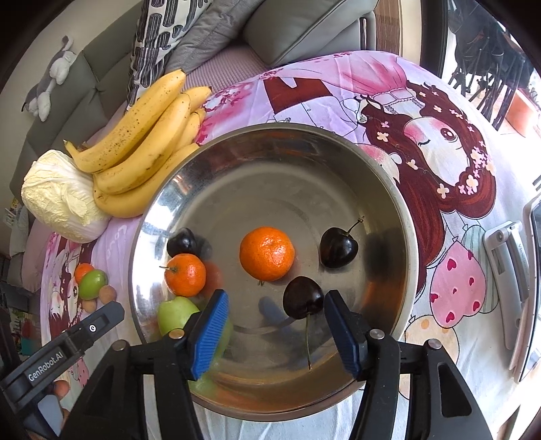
How far is the green fruit at pixel column 176, row 315 from me, looking through this camera?
=> 0.134 metres, roughly.
How far away from the viewer does the dark cherry at pixel column 303, row 298 sit?
=> Close to 0.124 metres.
What's farther from the viewpoint: the point at column 214, row 324 or the point at column 199, row 72?
=> The point at column 199, row 72 is the more distant one.
depth from camera for the point at column 268, row 283
=> Depth: 0.157 metres.
